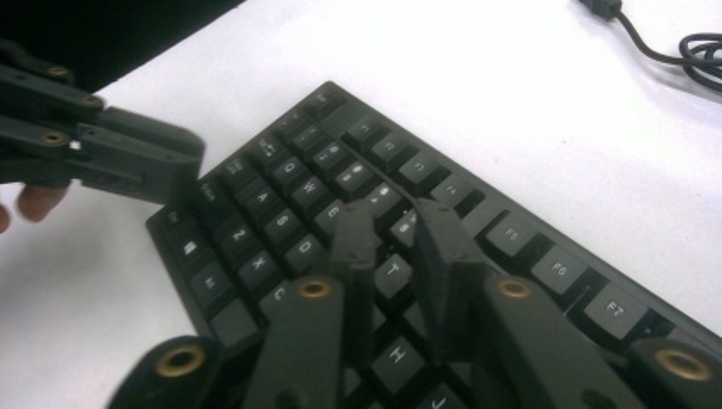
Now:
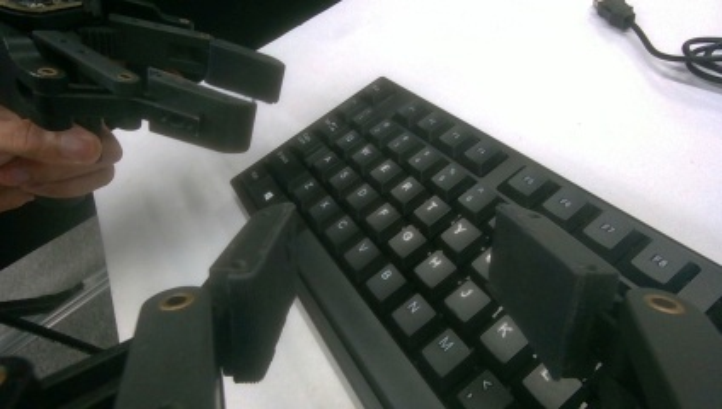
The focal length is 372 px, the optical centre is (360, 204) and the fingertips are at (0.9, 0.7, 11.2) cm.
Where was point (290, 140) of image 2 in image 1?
[217, 168]
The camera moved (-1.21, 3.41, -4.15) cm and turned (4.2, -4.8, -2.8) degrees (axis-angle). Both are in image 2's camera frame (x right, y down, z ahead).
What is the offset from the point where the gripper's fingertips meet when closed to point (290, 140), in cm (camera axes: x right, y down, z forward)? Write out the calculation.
Match in image 1: (217, 168)
Lens distortion: small
With the camera's turn undone = (217, 168) rotated by (-4.2, 4.8, 2.8) degrees = (254, 190)
Shift in y = 190 - 140 = 50 px
Pixels from centre = 190 - 204 = -14 px
Depth = (focal length * move down - pixels from centre * move ahead) / shift = (372 * 3.41 - (-14) * (-4.15)) / 50 = (1268.52 - 58.1) / 50 = 1210.42 / 50 = 24.2 cm
Right of the camera = (x - centre x) * depth / focal length = (290 - 360) * 24.2 / 372 = -4.6 cm
Down from the camera = (y - centre y) * depth / focal length = (140 - 204) * 24.2 / 372 = -4.2 cm
From the fingertips = (right, down, depth) - fingertips = (-4.6, -4.2, 24.2) - (0.9, 0.7, 11.2) = (-5.5, -4.9, 13.0) cm
Would closing now pinch that exact spot? no
